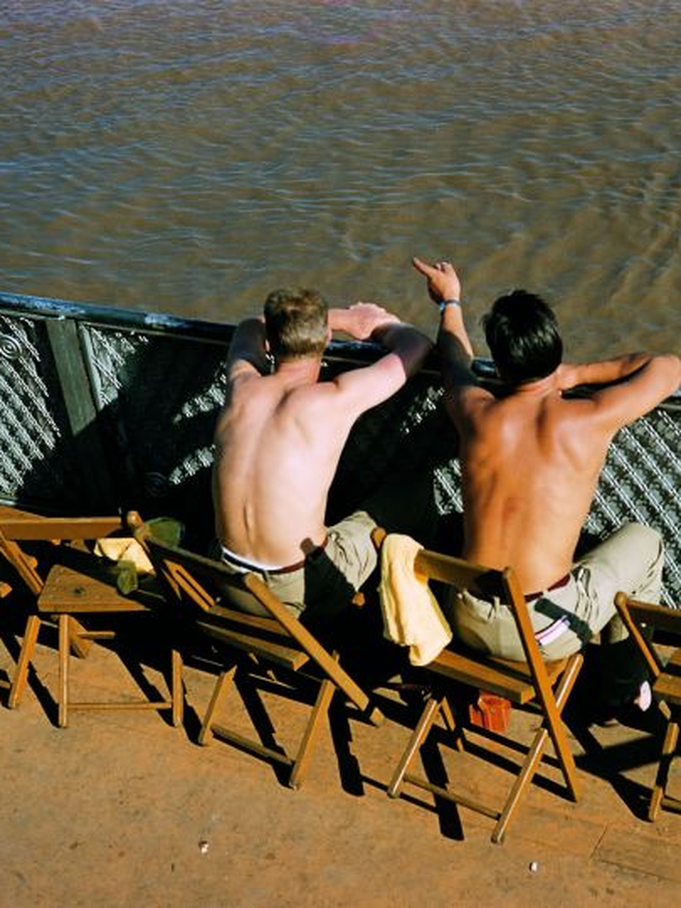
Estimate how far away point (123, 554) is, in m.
4.488
